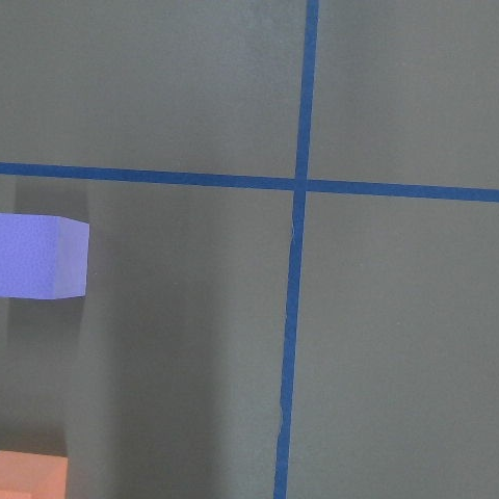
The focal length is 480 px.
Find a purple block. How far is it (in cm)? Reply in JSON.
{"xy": [30, 256], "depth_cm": 34.7}
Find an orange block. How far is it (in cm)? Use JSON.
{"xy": [9, 474], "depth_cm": 36.5}
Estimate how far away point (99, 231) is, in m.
0.406
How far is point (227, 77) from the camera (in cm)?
40.4
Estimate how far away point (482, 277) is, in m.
0.388
